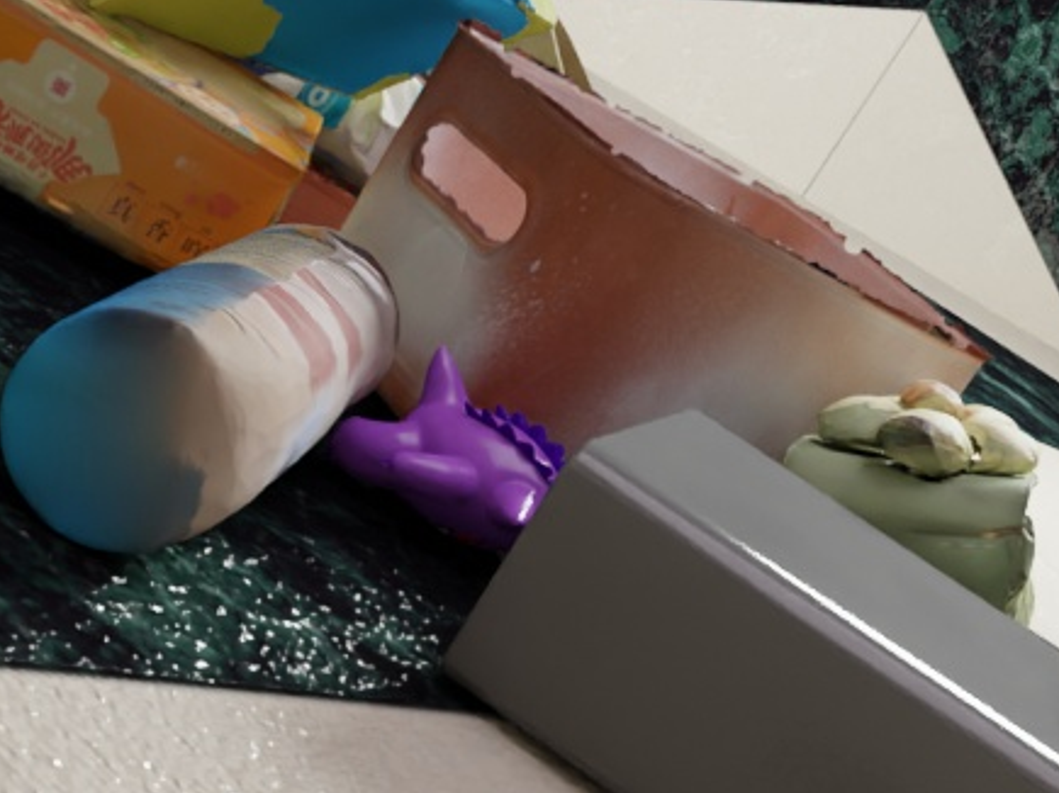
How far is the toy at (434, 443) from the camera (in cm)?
83.4
